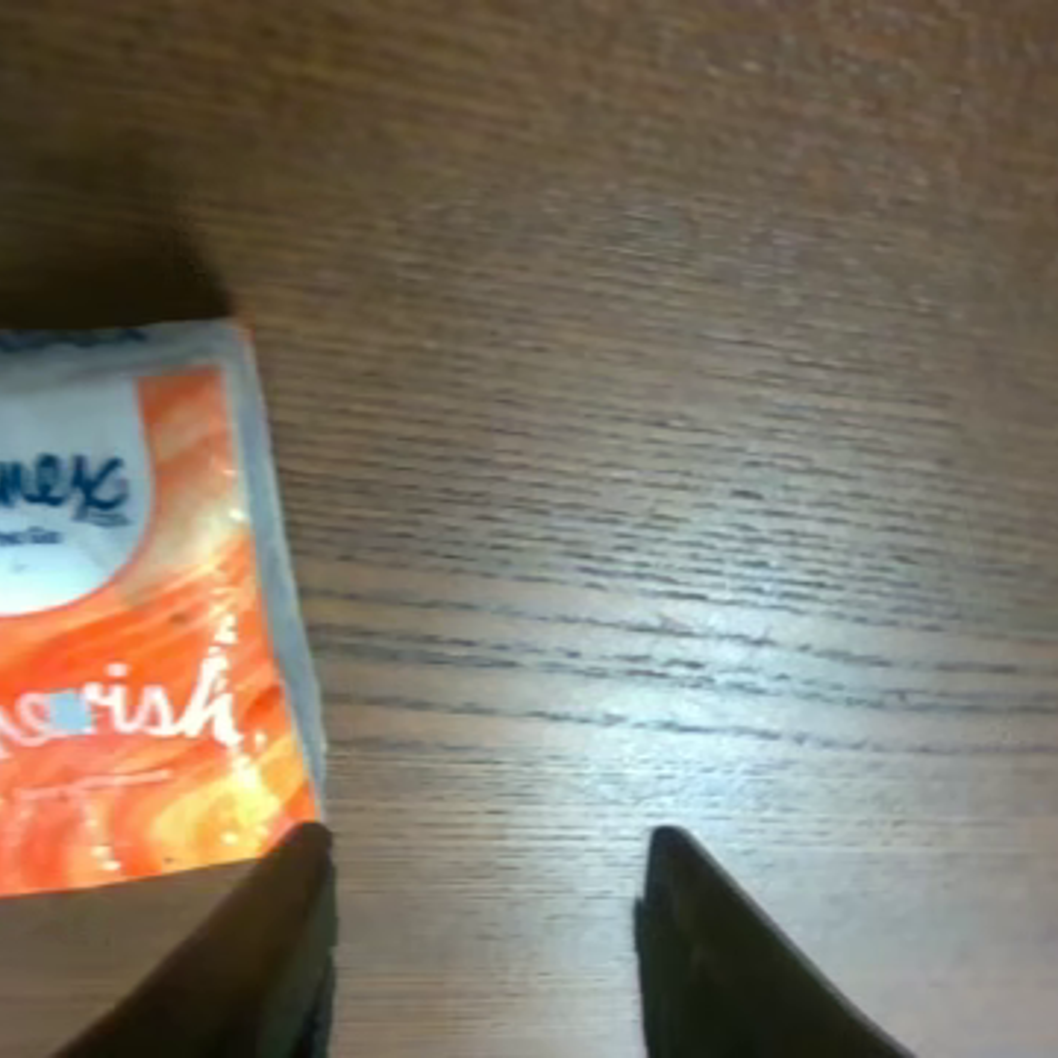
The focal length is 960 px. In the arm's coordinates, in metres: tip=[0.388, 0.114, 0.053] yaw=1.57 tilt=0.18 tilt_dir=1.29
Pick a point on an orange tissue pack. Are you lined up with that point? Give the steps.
Orange tissue pack: at (16, 474)
Where the gripper would land: (414, 565)
Offset right in the picture ≈ -0.045 m
Offset up in the picture ≈ 0.033 m
Picture right, in the arm's axes = (cos(yaw), sin(yaw)) = (cos(1.57), sin(1.57)) = (0.001, 1.000)
Picture up, in the arm's axes = (-sin(yaw), cos(yaw)) = (-1.000, 0.001)
Move = offset right · picture right + offset up · picture up = -0.045 · (0.001, 1.000) + 0.033 · (-1.000, 0.001) = (-0.033, -0.045) m
New position = tip + move = (0.388, 0.114) + (-0.033, -0.045) = (0.355, 0.069) m
Distance to move = √((-0.033)² + (-0.045)²) = 0.056 m
Lined up (within 0.02 m)? 0.056 ≥ 0.02, so no
